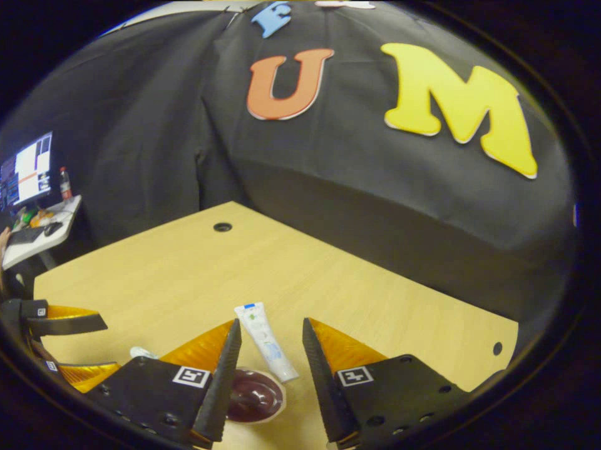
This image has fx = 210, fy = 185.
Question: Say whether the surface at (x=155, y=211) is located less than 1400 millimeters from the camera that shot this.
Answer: Yes

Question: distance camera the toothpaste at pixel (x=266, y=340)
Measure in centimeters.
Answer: The toothpaste at pixel (x=266, y=340) sits about 22 centimeters away.

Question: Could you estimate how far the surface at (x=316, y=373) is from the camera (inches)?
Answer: Close to 3 inches.

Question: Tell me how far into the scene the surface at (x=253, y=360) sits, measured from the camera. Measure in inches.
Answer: Roughly 8 inches from the viewpoint.

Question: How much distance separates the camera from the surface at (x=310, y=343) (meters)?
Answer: Its depth is about 0.10 meters.

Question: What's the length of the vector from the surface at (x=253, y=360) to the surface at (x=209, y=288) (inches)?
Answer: approx 6 inches

